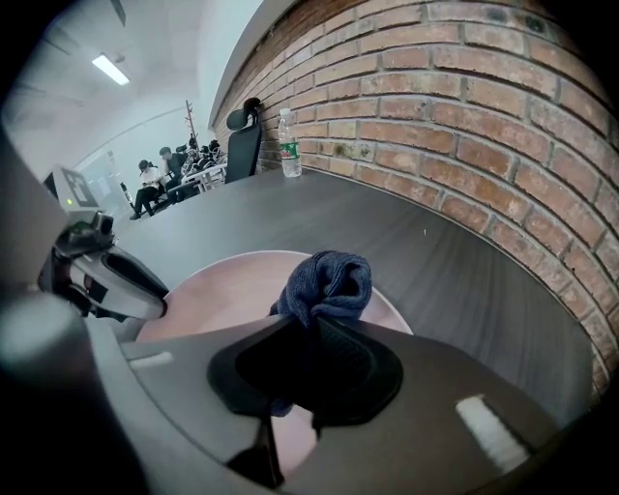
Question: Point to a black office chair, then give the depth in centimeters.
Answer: (243, 135), 71.2 cm

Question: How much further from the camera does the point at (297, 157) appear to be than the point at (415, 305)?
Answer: Something like 33.0 cm.

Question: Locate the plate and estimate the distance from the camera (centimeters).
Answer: (208, 295), 14.1 cm

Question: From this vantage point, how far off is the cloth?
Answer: About 10.6 cm.

